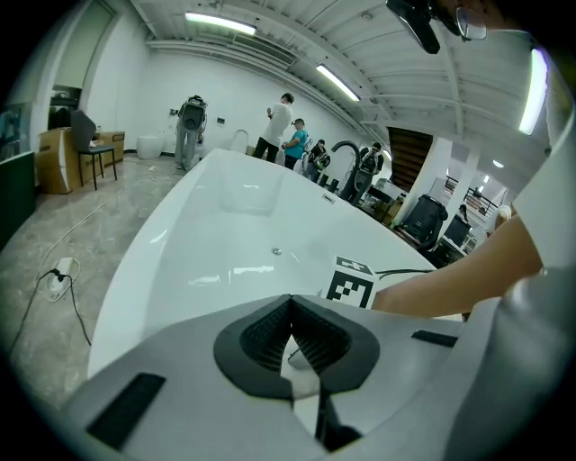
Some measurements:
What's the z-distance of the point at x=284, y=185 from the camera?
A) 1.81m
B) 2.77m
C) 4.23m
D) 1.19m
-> D
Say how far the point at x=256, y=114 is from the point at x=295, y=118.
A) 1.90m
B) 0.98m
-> B
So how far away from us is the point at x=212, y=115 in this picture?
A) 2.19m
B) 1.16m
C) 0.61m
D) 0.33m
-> A
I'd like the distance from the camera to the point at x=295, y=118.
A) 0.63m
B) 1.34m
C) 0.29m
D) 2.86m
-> D
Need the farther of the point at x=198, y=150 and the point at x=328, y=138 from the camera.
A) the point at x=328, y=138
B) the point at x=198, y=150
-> A
